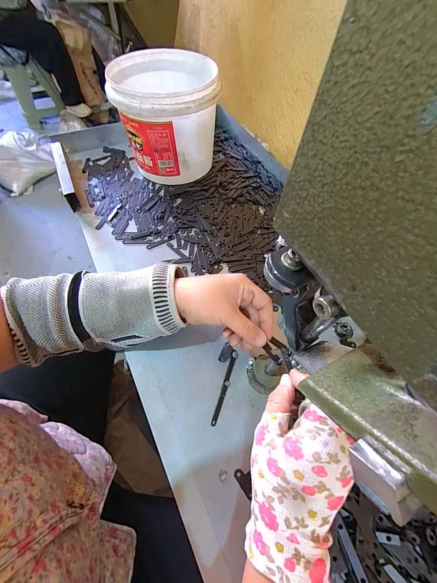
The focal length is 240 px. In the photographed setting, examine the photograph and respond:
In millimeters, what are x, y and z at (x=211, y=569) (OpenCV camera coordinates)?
(-7, 249, 216)

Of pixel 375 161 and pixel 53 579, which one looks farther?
pixel 53 579

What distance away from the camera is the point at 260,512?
17.5 cm

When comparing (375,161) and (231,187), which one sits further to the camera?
(231,187)

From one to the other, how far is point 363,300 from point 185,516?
0.28 m

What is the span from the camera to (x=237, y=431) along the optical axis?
0.27 meters

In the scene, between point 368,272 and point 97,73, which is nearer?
point 368,272

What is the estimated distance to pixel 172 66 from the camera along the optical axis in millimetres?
456

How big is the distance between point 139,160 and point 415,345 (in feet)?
1.71

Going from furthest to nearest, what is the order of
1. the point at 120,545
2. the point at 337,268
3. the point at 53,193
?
1. the point at 53,193
2. the point at 120,545
3. the point at 337,268

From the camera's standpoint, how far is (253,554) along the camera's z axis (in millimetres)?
168

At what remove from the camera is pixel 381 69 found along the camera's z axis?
54 millimetres

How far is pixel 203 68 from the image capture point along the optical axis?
45.1 cm

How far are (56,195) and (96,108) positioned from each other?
0.84 m

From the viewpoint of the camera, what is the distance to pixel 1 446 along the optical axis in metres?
0.21

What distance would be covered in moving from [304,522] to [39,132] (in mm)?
2700

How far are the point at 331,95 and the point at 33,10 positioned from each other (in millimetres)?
2664

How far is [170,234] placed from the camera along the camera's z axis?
0.42 m

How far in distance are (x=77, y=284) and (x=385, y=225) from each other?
29.6 centimetres

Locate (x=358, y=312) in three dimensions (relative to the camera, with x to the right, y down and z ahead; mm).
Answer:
(51, 8, 87)

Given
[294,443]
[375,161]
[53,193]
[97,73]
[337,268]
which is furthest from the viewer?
[97,73]

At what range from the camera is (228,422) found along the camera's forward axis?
0.914ft

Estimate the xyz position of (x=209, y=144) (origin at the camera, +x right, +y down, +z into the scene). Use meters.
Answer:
(-0.017, -0.274, 0.449)
